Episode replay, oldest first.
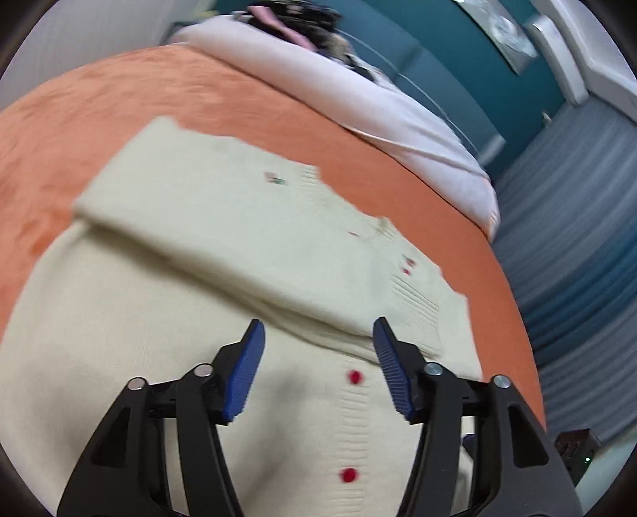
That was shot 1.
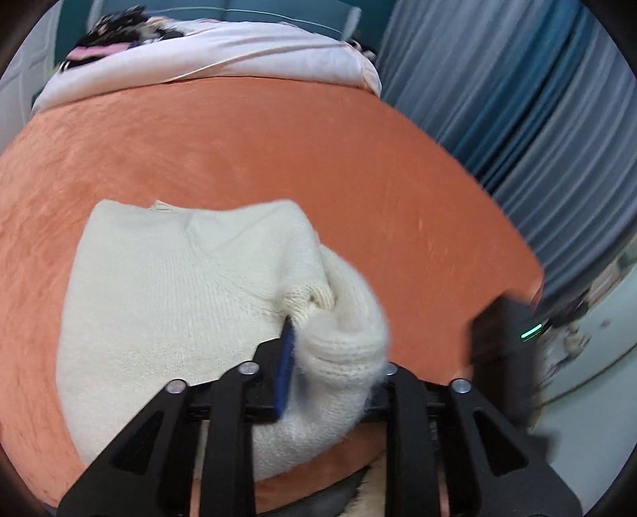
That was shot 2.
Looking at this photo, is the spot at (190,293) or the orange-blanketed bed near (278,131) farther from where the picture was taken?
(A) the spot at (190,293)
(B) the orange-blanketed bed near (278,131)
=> B
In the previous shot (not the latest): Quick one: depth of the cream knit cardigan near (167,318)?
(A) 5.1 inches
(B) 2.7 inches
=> A
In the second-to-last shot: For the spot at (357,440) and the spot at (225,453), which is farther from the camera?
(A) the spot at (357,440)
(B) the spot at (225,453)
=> A
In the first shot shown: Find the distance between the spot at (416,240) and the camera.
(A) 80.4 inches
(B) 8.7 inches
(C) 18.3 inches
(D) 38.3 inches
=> C
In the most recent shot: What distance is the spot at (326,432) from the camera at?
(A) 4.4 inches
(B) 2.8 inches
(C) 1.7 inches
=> B
